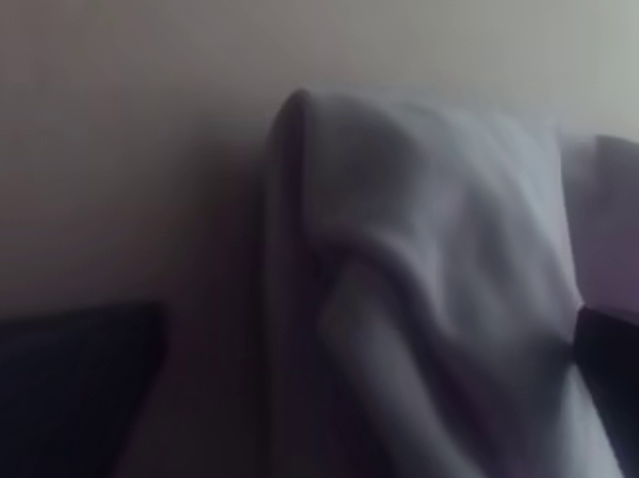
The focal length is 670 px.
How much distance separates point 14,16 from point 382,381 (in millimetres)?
81

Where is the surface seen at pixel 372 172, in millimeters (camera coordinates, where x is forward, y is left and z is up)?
(98, -8, 10)

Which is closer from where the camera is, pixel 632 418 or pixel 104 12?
pixel 632 418

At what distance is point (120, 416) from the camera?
0.091 m

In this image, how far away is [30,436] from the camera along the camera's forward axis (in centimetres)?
6.8

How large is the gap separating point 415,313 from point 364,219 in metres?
0.015

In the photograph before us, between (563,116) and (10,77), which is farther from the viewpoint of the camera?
(563,116)

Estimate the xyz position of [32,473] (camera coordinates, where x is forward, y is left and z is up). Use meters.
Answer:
(0.069, 0.033, -0.028)

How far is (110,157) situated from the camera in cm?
10.6

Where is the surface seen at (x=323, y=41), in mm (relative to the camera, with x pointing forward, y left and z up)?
(139, -1, 42)

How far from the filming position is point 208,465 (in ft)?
0.353

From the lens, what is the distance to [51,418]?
7.2 centimetres

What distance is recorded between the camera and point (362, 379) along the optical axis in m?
0.090

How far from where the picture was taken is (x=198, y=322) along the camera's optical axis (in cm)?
11.2

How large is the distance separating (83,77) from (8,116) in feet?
0.049

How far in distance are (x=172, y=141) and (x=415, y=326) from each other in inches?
2.08

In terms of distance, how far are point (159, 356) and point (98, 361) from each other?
2.3 centimetres

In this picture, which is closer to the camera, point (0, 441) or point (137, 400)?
point (0, 441)

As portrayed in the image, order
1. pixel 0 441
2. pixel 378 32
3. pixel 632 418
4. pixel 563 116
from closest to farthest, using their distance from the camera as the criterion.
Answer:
1. pixel 0 441
2. pixel 632 418
3. pixel 378 32
4. pixel 563 116

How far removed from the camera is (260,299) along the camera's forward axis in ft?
0.390

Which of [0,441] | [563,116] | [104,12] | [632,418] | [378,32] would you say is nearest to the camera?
[0,441]

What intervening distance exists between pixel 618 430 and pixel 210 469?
6.5cm

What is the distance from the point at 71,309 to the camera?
0.098 meters
